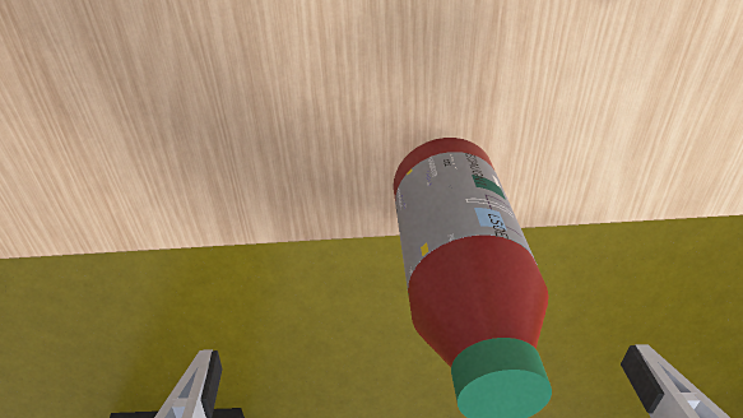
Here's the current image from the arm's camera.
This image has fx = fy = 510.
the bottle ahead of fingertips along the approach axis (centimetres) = 4.5
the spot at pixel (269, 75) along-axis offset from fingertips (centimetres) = 14.4
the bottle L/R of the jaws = right
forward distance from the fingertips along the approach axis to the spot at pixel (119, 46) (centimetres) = 14.4
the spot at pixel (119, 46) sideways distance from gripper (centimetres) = left by 11.8
